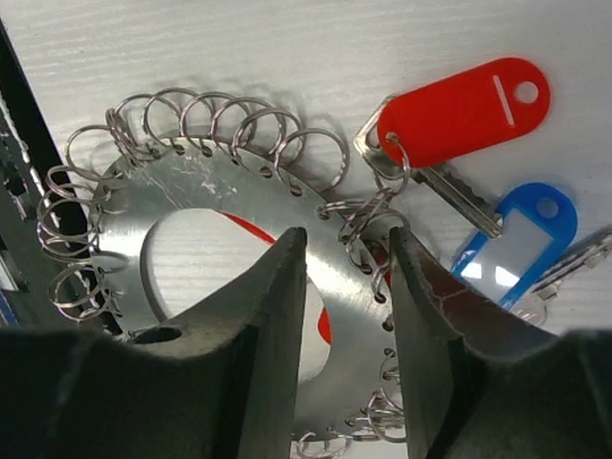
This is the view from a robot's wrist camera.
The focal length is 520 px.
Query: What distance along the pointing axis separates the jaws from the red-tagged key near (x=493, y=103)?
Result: It's 0.9 in.
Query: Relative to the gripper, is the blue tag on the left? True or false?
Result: False.
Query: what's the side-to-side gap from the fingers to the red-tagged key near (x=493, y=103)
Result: 1.6 in right, approximately.
